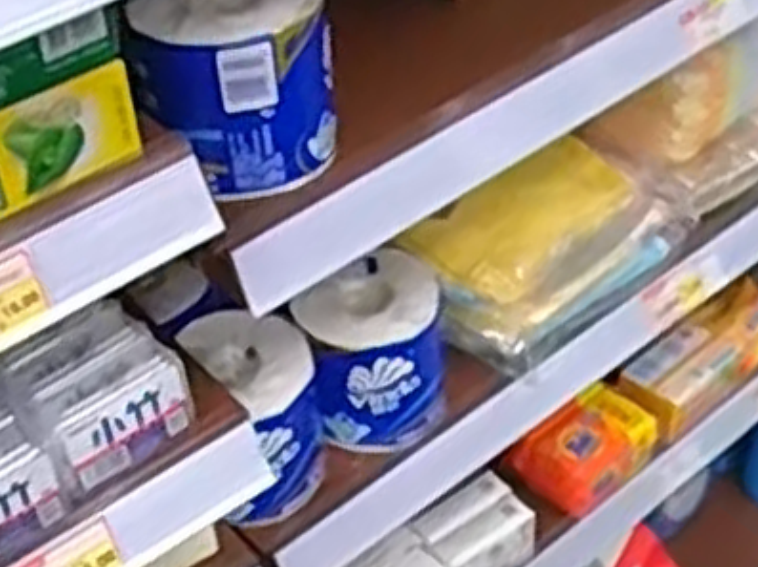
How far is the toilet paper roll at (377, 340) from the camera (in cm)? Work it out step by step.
Edge pixels: (382, 248), (382, 454)
True size ≈ 15.1 cm
Size in pixels = 454 - 248 = 206 px
Focal length ≈ 1250 px
Depth = focal length * true size / size in pixels = 1250 * 15.1 / 206 = 91.6 cm
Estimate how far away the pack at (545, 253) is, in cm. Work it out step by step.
Edge pixels: (450, 342), (662, 195)
True size ≈ 20.4 cm
Size in pixels = sqrt((662 - 450)^2 + (342 - 195)^2) = 258 px
Depth = focal length * true size / size in pixels = 1250 * 20.4 / 258 = 98.8 cm
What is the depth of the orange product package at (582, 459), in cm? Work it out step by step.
Edge pixels: (534, 496), (641, 405)
True size ≈ 13.4 cm
Size in pixels = sqrt((641 - 534)^2 + (496 - 405)^2) = 140 px
Depth = focal length * true size / size in pixels = 1250 * 13.4 / 140 = 119.6 cm
